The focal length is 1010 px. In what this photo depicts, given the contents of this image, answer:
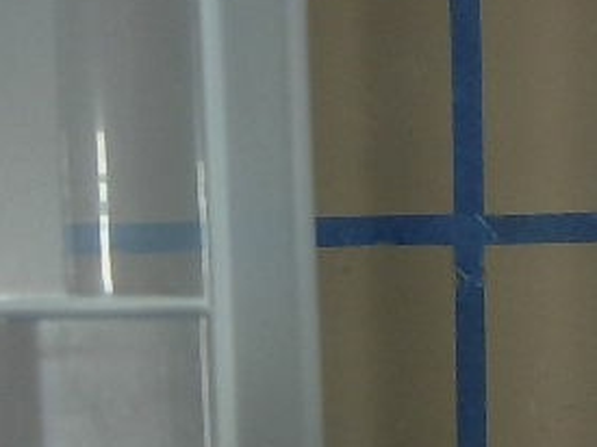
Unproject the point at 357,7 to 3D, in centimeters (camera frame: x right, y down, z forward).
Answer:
(1.8, -6.9, 32.2)

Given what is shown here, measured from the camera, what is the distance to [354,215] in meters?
0.333

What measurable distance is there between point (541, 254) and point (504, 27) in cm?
7.6

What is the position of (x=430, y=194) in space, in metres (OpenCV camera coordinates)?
(0.043, -0.009, 0.329)

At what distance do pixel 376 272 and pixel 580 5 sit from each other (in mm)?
110

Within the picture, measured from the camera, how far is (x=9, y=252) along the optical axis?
1.119ft

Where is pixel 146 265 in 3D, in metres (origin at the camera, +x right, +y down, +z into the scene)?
(-0.048, 0.013, 0.338)

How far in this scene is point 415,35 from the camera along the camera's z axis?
321mm

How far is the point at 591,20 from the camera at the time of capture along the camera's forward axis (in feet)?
1.028

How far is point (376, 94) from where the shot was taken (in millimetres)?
326

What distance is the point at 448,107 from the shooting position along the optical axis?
1.061ft

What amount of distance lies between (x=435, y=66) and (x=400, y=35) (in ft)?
0.049

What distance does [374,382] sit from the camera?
1.117 feet

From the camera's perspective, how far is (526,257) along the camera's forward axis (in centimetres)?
32.8

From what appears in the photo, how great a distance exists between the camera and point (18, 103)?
337mm

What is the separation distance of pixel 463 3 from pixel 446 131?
4.2 cm
